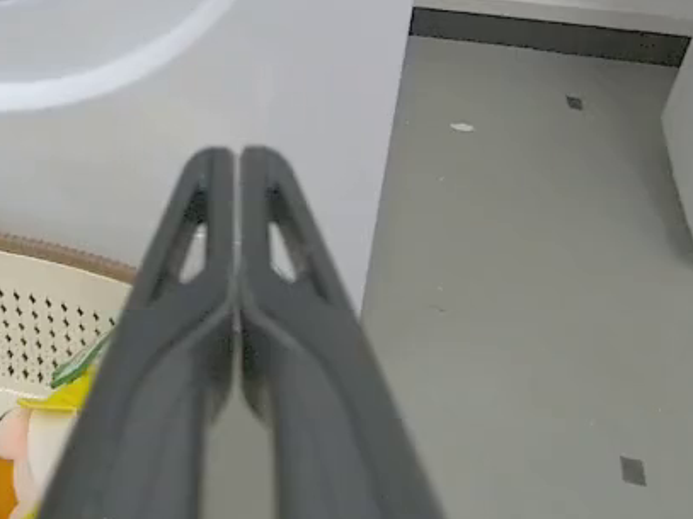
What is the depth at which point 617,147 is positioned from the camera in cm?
93.9

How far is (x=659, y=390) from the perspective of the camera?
0.74 meters

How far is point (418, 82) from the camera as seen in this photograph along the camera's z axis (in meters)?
0.99

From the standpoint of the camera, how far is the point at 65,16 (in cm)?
49.5

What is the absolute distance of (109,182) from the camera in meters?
0.57

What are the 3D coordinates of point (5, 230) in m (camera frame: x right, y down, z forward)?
(-0.262, -0.021, 0.628)

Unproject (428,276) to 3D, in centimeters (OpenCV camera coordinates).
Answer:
(7.2, 1.3, 79.5)

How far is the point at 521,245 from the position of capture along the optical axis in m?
0.83

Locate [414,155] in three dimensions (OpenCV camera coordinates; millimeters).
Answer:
(71, -112, 904)

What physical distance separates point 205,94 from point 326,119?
76mm

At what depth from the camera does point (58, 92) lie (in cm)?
52.8

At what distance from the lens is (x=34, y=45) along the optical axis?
513mm

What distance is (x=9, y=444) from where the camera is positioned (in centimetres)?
53.6
